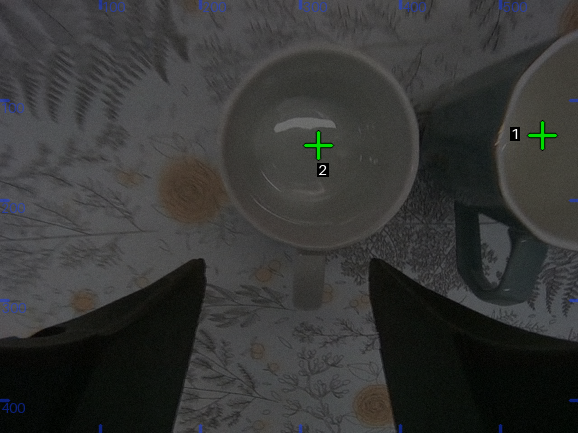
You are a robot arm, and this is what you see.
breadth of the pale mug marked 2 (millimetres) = 87
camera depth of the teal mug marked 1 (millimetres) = 190
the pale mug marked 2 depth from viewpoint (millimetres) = 238
